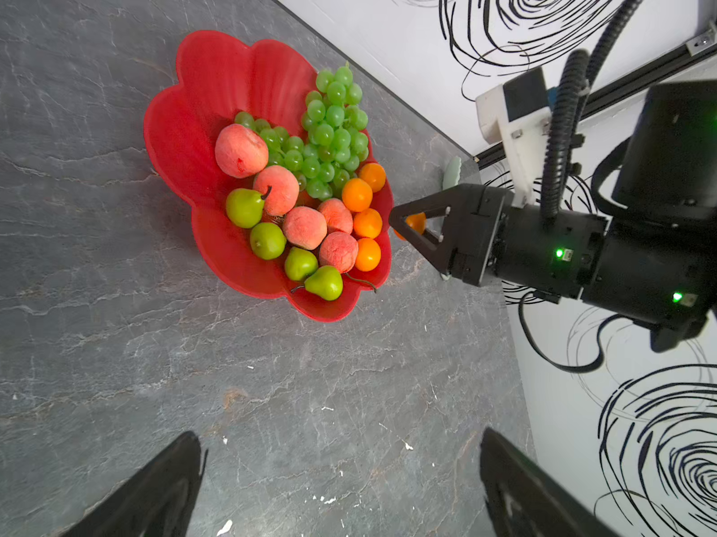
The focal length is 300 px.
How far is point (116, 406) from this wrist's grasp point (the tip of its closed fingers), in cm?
17.5

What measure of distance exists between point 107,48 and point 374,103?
0.36 meters

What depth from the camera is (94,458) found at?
0.17 m

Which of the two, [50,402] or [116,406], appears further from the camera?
[116,406]

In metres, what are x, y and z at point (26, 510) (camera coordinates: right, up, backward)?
(-0.175, -0.119, -0.146)

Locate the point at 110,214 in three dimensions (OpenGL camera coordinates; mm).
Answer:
(-176, 36, -202)

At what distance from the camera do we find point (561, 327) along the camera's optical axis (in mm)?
671

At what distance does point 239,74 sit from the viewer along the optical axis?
0.27 metres

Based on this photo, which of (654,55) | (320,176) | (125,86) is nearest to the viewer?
(125,86)

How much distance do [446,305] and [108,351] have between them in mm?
443

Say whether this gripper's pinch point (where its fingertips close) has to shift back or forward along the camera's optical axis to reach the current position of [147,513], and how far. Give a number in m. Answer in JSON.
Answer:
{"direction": "back", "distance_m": 0.029}

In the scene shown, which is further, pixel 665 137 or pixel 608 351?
pixel 608 351

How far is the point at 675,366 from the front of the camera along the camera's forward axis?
1.821 feet

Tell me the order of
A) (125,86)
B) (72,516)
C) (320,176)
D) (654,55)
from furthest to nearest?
(654,55) → (320,176) → (125,86) → (72,516)

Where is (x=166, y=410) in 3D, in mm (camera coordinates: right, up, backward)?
(-133, -92, -200)

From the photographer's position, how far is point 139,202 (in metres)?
0.22

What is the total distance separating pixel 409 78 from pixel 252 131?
0.42 m

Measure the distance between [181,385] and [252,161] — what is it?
0.570ft

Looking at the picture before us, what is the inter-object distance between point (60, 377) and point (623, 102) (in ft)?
3.05

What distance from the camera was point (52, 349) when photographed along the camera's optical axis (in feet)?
0.55

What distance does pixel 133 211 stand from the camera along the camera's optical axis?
0.21 metres

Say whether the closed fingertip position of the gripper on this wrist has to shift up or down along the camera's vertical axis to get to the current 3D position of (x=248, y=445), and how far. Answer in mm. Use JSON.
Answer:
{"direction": "down", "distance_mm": 81}

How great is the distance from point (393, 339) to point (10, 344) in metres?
0.34

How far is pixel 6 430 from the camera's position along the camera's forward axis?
0.15m

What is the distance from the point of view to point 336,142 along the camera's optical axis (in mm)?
298

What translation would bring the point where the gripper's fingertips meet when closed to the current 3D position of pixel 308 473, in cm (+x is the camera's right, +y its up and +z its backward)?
(-4.0, -12.0, -17.0)

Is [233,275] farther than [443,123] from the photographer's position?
No
